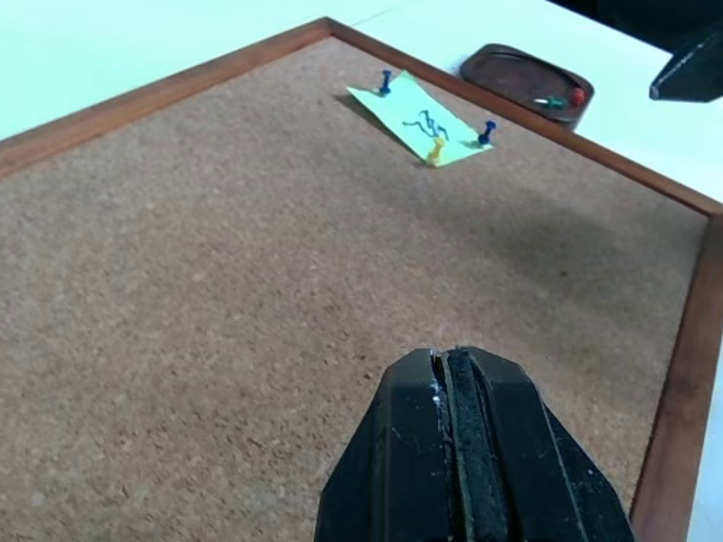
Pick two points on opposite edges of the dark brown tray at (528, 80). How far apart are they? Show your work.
True size ≈ 8.8 cm
Endpoints: (473, 54), (585, 108)
Apparent size = √((585 - 473)² + (108 - 54)²) = 124 px
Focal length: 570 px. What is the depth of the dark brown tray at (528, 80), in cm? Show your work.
Distance = focal length · true size / apparent size = 570 · 8.8 / 124 = 40.5 cm
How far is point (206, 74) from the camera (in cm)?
29.8
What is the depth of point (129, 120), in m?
0.257
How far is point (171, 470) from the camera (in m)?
0.153
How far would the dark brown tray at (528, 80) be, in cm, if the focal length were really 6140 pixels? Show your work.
Distance = focal length · true size / apparent size = 6140 · 8.8 / 124 = 435.7 cm
